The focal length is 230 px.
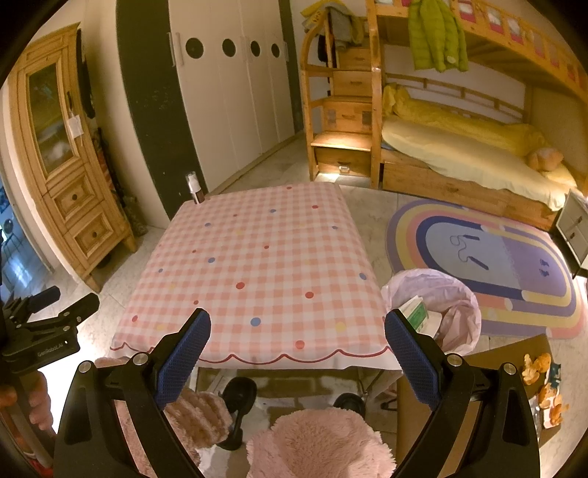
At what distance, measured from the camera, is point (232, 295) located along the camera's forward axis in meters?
0.324

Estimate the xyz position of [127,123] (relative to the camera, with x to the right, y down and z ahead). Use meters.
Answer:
(-0.887, -0.665, 0.797)

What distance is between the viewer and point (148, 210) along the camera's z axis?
1228 millimetres

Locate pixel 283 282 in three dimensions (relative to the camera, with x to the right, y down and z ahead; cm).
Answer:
(-2.0, 4.7, 33.5)

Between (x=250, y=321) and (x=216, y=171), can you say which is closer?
(x=250, y=321)

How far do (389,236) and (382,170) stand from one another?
51.7 centimetres

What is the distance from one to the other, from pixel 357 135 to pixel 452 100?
1547mm

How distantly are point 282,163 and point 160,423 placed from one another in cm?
202.8

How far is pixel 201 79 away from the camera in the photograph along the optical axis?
3.584 feet

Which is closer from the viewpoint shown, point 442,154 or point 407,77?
point 442,154

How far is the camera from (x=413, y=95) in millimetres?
1831

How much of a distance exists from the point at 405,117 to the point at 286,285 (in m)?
2.045

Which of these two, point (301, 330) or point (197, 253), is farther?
point (197, 253)

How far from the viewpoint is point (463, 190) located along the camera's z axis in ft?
3.541

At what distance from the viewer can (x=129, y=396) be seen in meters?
0.044

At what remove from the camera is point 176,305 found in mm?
316

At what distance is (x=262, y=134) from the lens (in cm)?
192.2
